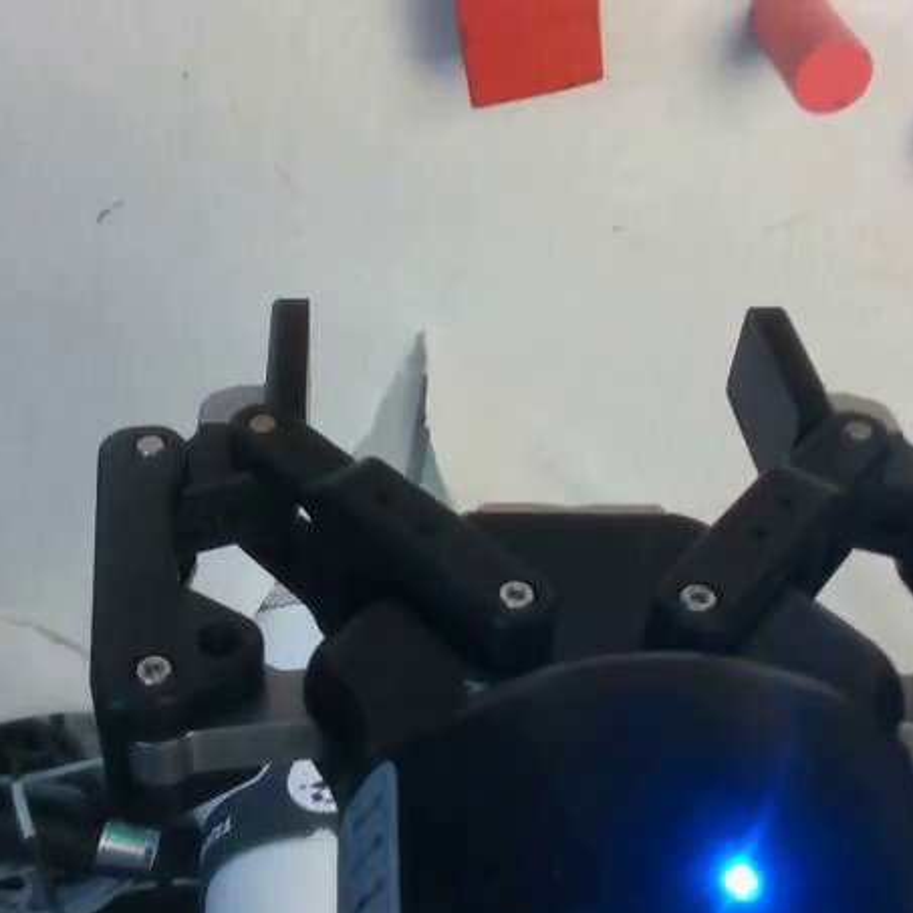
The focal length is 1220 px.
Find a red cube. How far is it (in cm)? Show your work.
Location: (529, 49)
Endpoints: (464, 53), (601, 45)
Span in the image = sqrt((601 - 464)^2 + (53 - 45)^2) = 137 px
Real span ≈ 4.9 cm
Distance from the camera = focal length * real span / span in the image = 1220 * 4.9 / 137 = 43.6 cm
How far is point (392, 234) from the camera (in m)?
0.548
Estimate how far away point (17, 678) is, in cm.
75.0
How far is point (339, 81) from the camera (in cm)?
49.9
